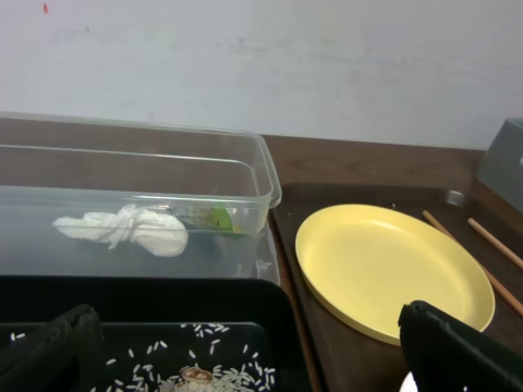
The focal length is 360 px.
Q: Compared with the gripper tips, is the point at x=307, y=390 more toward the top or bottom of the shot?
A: bottom
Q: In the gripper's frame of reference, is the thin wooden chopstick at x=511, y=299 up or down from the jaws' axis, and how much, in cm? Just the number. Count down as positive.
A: 17
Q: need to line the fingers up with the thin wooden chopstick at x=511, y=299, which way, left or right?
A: right
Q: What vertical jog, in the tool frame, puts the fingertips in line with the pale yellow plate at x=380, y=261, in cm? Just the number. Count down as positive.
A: 15
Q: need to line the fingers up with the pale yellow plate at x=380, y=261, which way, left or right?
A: right
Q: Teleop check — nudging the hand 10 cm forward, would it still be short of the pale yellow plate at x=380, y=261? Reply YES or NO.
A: YES
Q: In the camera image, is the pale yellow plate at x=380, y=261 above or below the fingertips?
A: above
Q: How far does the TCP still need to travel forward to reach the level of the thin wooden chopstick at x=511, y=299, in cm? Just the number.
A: 19
